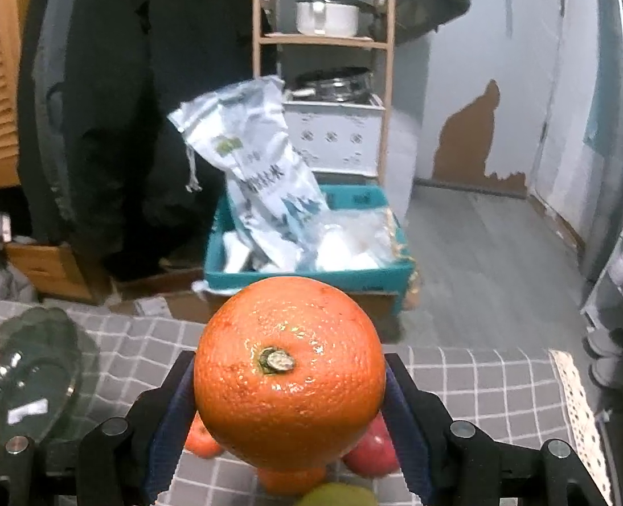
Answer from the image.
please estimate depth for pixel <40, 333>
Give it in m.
Approx. 0.381 m
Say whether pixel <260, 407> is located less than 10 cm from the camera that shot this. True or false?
True
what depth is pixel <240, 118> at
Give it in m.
Approx. 0.580 m
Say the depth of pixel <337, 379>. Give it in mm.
Approx. 86 mm
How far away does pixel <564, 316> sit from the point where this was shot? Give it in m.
Approx. 0.973 m
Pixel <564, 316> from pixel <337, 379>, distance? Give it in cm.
Approx. 125.9 cm
